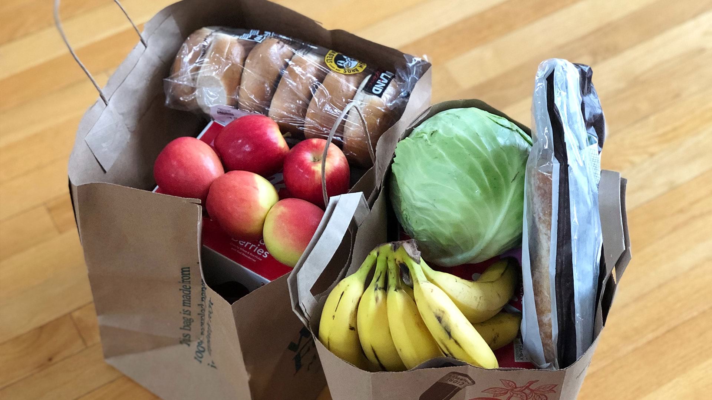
object width the green cabbage at (461, 185) (inches) ... 6.7
the red cereal box at (240, 247) depth (from camera) (inches) ... 43.4
the clear plastic bag with bread at (562, 215) depth from viewpoint (inches) ... 35.7
camera range to the bunch of bananas at (417, 313) (inches) ... 35.9
